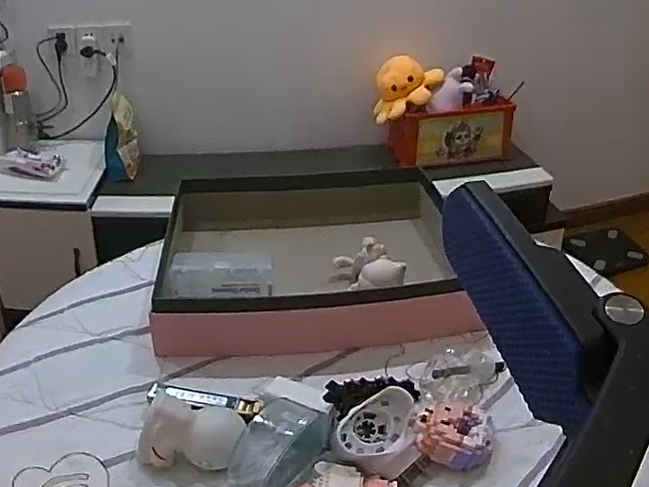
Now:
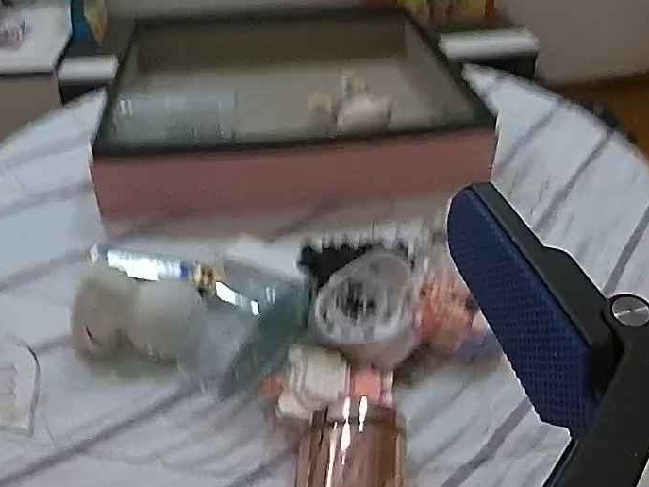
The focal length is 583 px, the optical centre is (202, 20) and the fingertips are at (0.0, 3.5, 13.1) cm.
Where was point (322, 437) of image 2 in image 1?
out of view
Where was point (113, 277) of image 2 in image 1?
[175, 407]
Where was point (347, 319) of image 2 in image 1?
[362, 440]
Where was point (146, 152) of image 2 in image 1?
[196, 304]
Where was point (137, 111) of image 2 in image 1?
[187, 270]
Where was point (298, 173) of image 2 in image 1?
[325, 322]
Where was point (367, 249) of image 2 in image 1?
[380, 385]
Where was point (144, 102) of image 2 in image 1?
[193, 261]
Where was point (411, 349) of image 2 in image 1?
[413, 462]
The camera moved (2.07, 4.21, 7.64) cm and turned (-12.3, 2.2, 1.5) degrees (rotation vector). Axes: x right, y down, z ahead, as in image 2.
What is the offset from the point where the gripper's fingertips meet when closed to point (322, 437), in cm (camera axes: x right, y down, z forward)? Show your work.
Same point in image 1: out of view, so can't triangulate
Depth ≈ 18.3 cm
Right of the camera ≈ 4.7 cm
Down from the camera ≈ 16.4 cm
Offset = (right, down, depth) - fingertips = (4.7, 16.4, 18.3) - (0.0, 3.5, 13.1) = (4.7, 12.9, 5.2) cm
Would the fingertips close on that exact spot? no
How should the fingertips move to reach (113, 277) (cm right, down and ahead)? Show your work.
Same point in image 1: (175, 407)
Lens distortion: too large to triangulate
Depth ≈ 26.3 cm
Right of the camera ≈ -4.3 cm
Down from the camera ≈ 12.5 cm
Offset = (right, down, depth) - fingertips = (-4.3, 12.5, 26.3) - (0.0, 3.5, 13.1) = (-4.3, 9.0, 13.2) cm
Would the fingertips close on that exact spot? no
